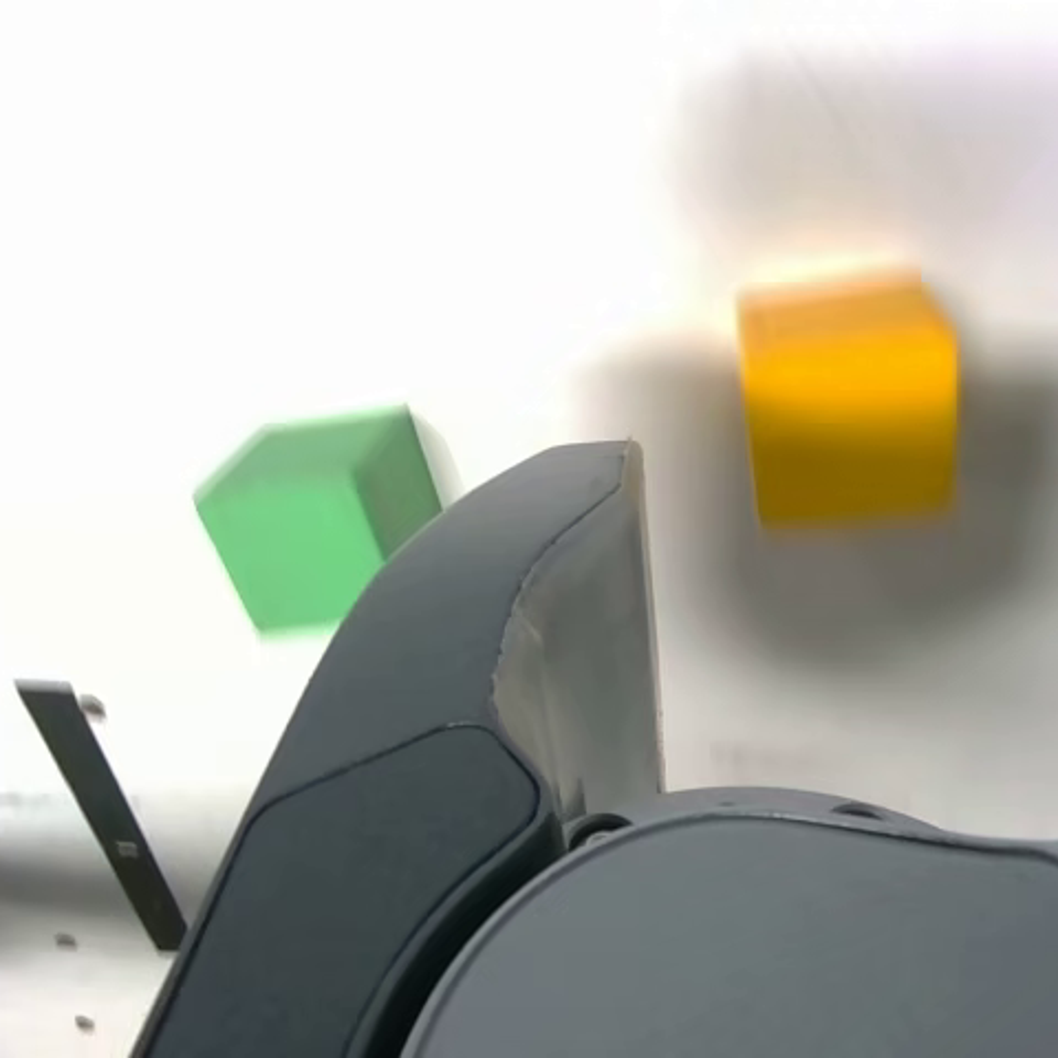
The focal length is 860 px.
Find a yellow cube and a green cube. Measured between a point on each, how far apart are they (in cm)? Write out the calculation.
Yellow cube: at (851, 358), depth ≈ 16.3 cm
Green cube: at (318, 501), depth ≈ 18.7 cm
Gap across the image ≈ 11.3 cm
Depth gap = 18.7 − 16.3 = 2.4 cm
Distance = √(gap across the image² + depth gap²) = √(11.3² + 2.4²) = 11.6 cm
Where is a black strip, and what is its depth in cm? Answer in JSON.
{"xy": [54, 706], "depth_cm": 28.5}
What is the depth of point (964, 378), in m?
0.202
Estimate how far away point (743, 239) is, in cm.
18.9
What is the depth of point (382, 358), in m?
0.211
